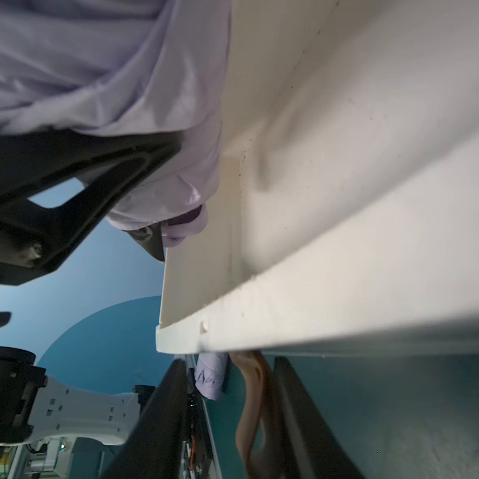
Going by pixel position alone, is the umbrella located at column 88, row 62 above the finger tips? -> yes
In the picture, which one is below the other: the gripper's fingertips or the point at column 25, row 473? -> the point at column 25, row 473
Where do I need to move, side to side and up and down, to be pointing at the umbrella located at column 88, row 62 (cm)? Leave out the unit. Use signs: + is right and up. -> (-3.1, 9.2)
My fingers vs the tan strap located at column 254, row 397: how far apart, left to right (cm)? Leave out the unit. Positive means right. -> 1.0
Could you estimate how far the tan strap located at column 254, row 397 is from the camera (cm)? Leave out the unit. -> 8.3
